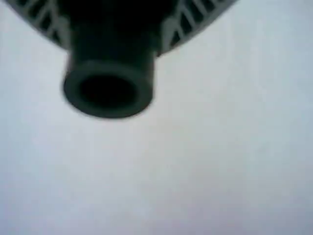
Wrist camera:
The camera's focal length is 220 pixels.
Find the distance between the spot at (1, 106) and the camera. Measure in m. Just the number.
0.288
